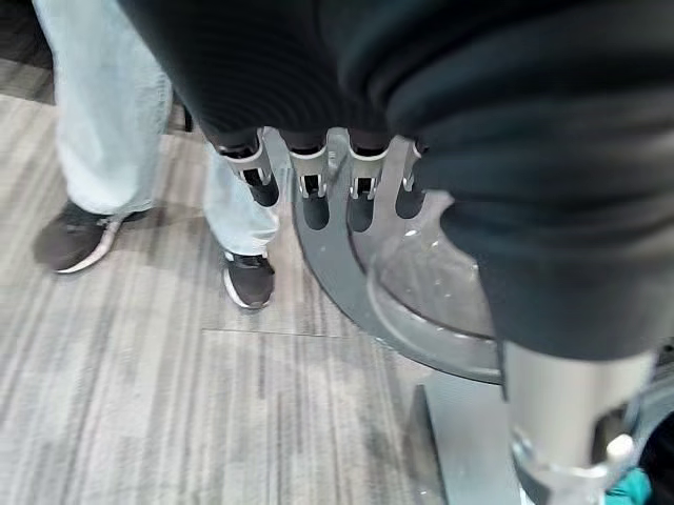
So how far away from us is the spot at (48, 424) in this picture? Give it in centimeters.
around 43.3 cm
At what distance from the camera does the spot at (285, 316) appear? Give it in centimeters.
around 65.6 cm
Estimate depth: the spot at (317, 79). Give it in centimeters.
around 6.5 cm
From where this photo was taken, how far away is the spot at (34, 255)? Give it in centimeters.
around 54.1 cm
